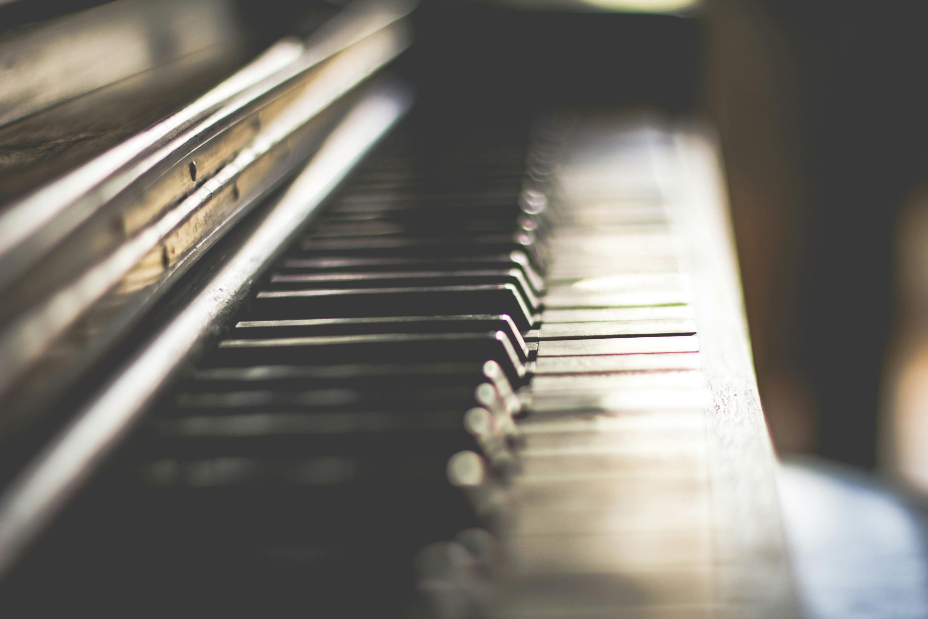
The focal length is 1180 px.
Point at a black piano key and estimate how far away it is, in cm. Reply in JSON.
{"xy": [371, 351], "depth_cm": 34.9}
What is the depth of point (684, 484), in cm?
29.4
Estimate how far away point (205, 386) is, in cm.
33.5
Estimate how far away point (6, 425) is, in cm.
27.9
